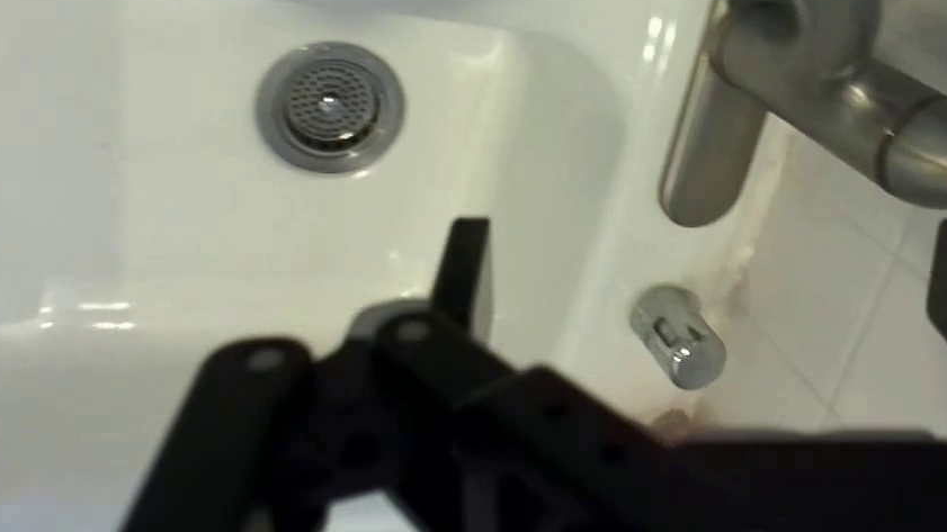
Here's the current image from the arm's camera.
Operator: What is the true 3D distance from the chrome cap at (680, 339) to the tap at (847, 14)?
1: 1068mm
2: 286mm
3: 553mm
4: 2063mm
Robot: 2
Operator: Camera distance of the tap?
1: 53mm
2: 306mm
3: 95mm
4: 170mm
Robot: 2
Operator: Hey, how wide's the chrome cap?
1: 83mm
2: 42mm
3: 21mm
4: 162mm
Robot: 2
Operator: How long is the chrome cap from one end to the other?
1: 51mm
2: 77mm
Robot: 2
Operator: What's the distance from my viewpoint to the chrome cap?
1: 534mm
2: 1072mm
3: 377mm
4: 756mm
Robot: 1
